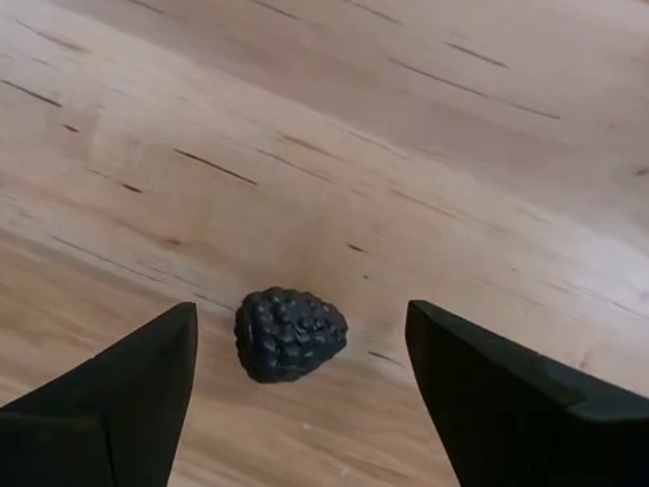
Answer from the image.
Input: how far to the small dark blackberry from the fingertips
Don't use digits.
Output: one centimetre
